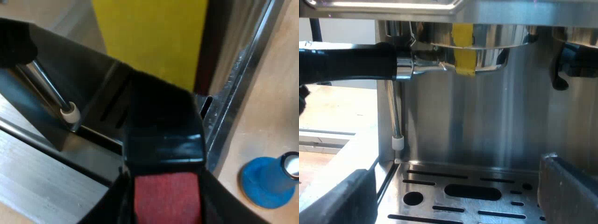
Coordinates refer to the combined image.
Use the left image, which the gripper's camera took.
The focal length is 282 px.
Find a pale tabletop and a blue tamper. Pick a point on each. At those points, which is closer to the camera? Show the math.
Pale tabletop: at (275, 93), depth ≈ 33.3 cm
Blue tamper: at (268, 181), depth ≈ 25.3 cm
Compare the depths: 25.3 < 33.3
Closer to the camera: blue tamper
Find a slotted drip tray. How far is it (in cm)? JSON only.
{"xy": [95, 112], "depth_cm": 26.0}
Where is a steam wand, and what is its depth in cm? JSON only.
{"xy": [47, 88], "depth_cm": 18.9}
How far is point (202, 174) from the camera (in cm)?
9.7
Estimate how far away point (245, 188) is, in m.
0.276
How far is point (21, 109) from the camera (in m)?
0.190
